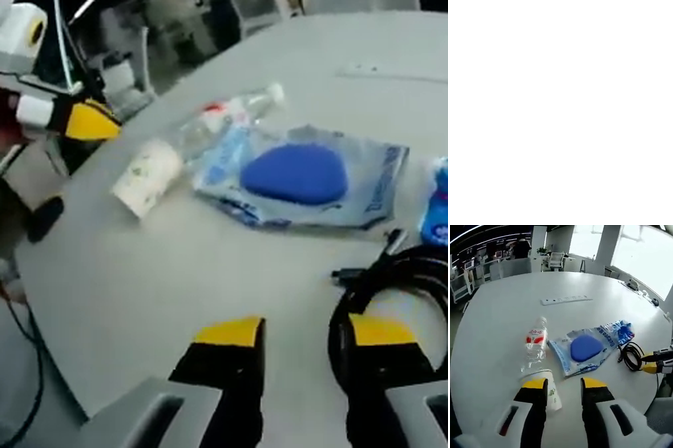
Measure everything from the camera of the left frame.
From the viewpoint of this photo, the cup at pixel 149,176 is 29.3 cm away.
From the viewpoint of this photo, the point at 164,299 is 24.0 cm away.
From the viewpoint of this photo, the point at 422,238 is 16.6 cm away.
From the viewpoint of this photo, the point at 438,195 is 16.9 cm away.
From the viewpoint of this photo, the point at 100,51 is 372.6 cm away.
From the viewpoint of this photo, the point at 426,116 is 24.4 cm away.
